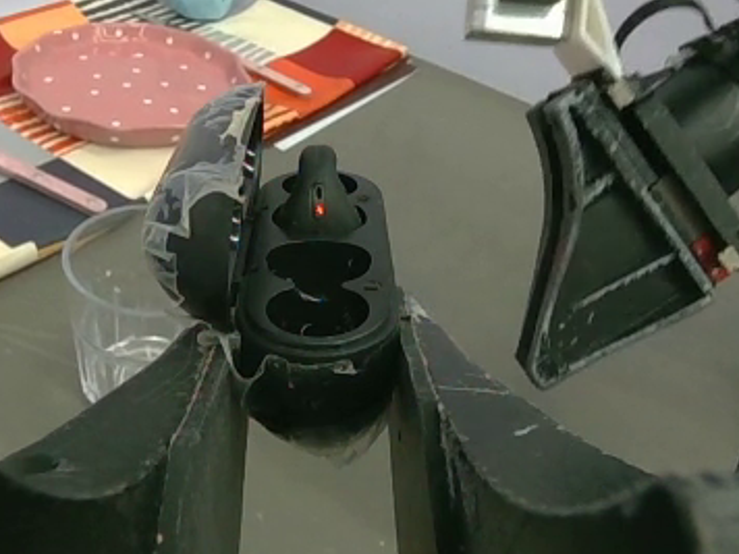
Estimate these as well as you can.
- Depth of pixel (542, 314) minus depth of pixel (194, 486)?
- 269 millimetres
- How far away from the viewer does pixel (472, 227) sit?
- 619 millimetres
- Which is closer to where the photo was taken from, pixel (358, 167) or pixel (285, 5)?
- pixel (358, 167)
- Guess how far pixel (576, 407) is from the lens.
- 493 millimetres
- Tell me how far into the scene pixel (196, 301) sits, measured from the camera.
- 112 millimetres
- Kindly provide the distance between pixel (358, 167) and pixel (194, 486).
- 589 millimetres
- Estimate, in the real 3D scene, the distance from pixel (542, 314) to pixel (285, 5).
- 650 millimetres
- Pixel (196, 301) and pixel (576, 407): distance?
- 414 millimetres
